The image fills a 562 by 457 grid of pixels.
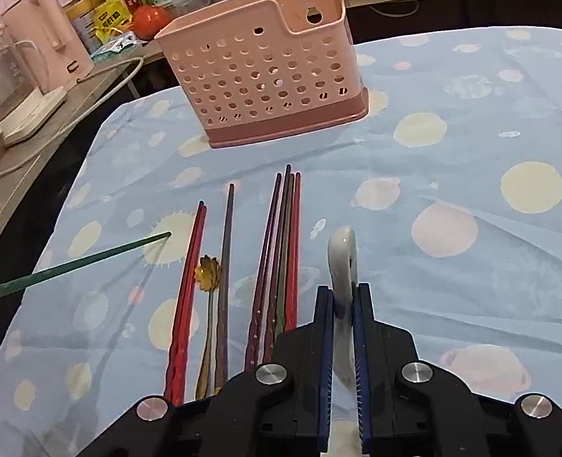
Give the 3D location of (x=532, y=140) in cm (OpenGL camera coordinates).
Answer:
(21.3, 7.4, -27.1)

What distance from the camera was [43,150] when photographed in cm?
50.6

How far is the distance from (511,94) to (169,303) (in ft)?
1.236

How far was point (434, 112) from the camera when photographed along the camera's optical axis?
1.117 ft

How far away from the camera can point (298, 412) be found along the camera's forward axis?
6.9 centimetres

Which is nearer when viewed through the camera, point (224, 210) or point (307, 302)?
point (307, 302)

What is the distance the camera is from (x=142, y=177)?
1.483ft

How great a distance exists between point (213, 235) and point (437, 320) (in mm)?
203

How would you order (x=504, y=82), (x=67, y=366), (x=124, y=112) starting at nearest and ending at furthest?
1. (x=67, y=366)
2. (x=504, y=82)
3. (x=124, y=112)

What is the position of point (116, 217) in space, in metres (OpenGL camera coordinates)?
(-0.190, 0.011, -0.415)

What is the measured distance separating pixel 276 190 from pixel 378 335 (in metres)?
0.263

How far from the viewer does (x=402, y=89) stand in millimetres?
383

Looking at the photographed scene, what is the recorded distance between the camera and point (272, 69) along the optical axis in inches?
13.66

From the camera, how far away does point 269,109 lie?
1.258ft

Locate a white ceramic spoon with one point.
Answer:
(342, 264)

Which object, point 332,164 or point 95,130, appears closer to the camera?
point 332,164

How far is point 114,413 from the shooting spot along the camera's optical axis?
25.1 centimetres

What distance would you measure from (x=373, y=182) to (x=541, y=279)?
0.509 feet
